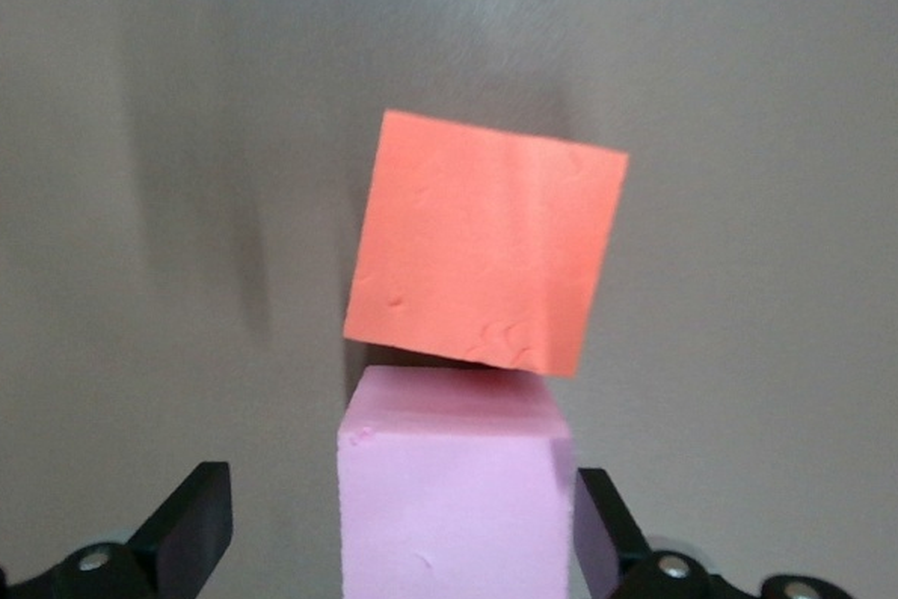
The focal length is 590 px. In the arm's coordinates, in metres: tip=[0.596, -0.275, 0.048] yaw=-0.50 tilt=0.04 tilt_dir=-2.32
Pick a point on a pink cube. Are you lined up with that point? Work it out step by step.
Pink cube: pixel (453, 510)
Spot straight below the gripper: (404, 497)
Error right in the picture ≈ 0.013 m
Error up in the picture ≈ 0.000 m
Picture right, in the arm's axes = (cos(yaw), sin(yaw)) = (cos(-0.50), sin(-0.50)) = (0.878, -0.479)
Picture up, in the arm's axes = (-sin(yaw), cos(yaw)) = (0.479, 0.878)
Move = error right × picture right + error up × picture up = 0.013 × (0.878, -0.479) + 0.000 × (0.479, 0.878) = (0.011, -0.006) m
Target = tip + move = (0.596, -0.275) + (0.011, -0.006) = (0.607, -0.281) m
Length of the move = √(0.011² + (-0.006)²) = 0.013 m
Lined up (within 0.02 m)? 0.013 < 0.02, so yes
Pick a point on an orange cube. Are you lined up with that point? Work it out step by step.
Orange cube: pixel (485, 248)
Spot straight below the gripper: (404, 497)
Error right in the picture ≈ 0.023 m
Error up in the picture ≈ 0.071 m
Picture right, in the arm's axes = (cos(yaw), sin(yaw)) = (cos(-0.50), sin(-0.50)) = (0.878, -0.479)
Picture up, in the arm's axes = (-sin(yaw), cos(yaw)) = (0.479, 0.878)
Move = error right × picture right + error up × picture up = 0.023 × (0.878, -0.479) + 0.071 × (0.479, 0.878) = (0.054, 0.051) m
Target = tip + move = (0.596, -0.275) + (0.054, 0.051) = (0.650, -0.224) m
Length of the move = √(0.054² + 0.051²) = 0.074 m
Lined up (within 0.02 m)? 0.074 ≥ 0.02, so no
